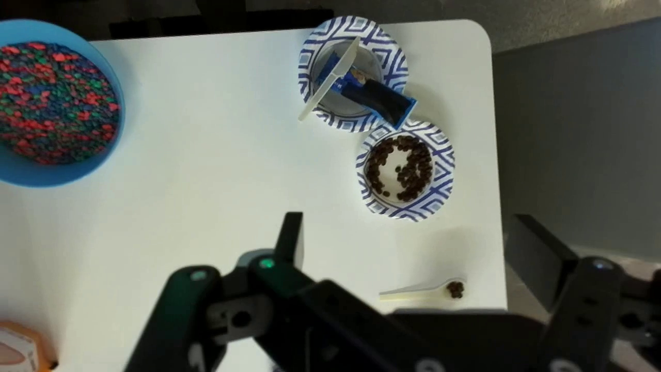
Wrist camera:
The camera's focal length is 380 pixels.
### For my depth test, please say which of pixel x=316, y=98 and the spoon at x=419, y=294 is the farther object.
the spoon at x=419, y=294

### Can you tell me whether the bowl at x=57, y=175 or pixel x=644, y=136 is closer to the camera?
the bowl at x=57, y=175

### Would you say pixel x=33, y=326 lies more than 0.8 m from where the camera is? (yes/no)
no

